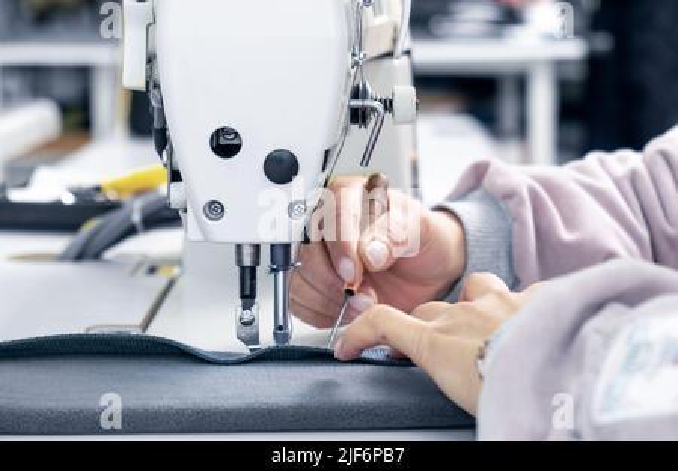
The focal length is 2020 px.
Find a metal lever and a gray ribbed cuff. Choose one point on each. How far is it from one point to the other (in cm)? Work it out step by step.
Metal lever: at (375, 127), depth ≈ 146.5 cm
Gray ribbed cuff: at (484, 238), depth ≈ 157.3 cm
Offset across the image ≈ 11.9 cm
Depth offset = 157.3 − 146.5 = 10.8 cm
Straight-line distance = √(offset across the image² + depth offset²) = √(11.9² + 10.8²) = 16.1 cm
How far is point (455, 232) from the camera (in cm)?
157.7
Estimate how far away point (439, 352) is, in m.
1.320
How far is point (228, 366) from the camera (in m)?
1.375
